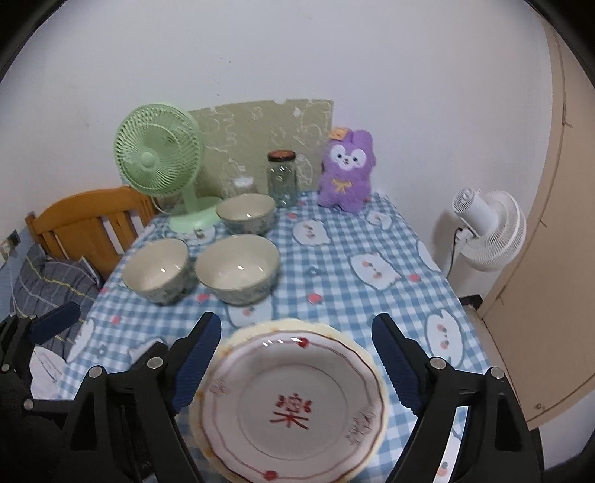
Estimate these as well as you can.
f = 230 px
The surface at column 270, row 65 lies at a distance from the surface at column 326, row 252 of about 49.0cm.
The camera depth at the surface at column 326, row 153 is 54.7cm.
The surface at column 326, row 252 sits 44.3cm from the camera.
